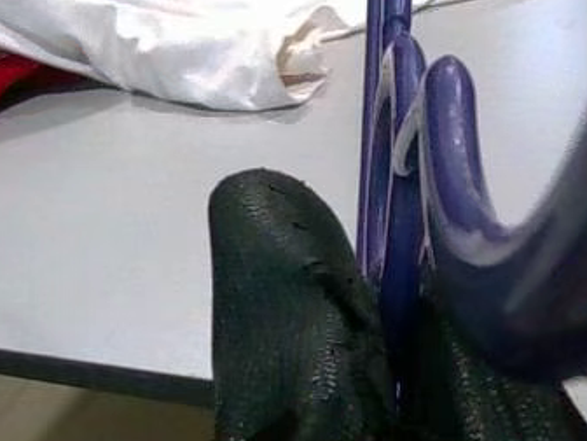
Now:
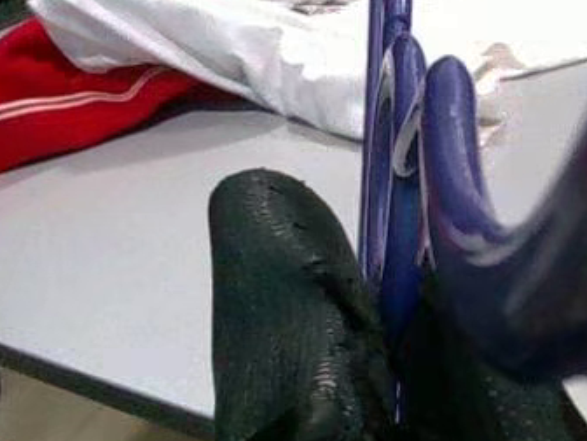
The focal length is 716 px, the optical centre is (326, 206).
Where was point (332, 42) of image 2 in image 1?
[169, 17]
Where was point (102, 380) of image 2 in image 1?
out of view
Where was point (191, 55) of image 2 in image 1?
[27, 38]
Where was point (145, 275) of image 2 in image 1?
out of view
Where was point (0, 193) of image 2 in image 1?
out of view
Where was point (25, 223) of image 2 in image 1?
out of view
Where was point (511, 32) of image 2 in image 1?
out of view
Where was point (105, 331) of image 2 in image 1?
out of view
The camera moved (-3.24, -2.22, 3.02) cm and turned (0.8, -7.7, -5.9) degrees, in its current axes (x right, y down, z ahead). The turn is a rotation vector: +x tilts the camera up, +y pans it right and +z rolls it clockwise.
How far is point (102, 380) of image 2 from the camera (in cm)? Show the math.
Match in image 1: out of view, so can't triangulate
Depth ~ 27.8 cm
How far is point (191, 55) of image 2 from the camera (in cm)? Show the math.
Match in image 1: (27, 38)
Lens distortion: small
Corrected for the turn = (27, 38) rotated by (-0.8, 7.7, 5.9) degrees = (152, 32)
Shift in x = 152 - 191 = -39 px
Pixels from centre = 152 - 326 = -174 px
Depth = (focal length * move right - pixels from centre * move ahead) / shift = (716 * (-3.24) - (-174) * 3.02) / (-39) = (-2319.84 - (-525.48)) / (-39) = -1794.36 / (-39) = 46.0 cm
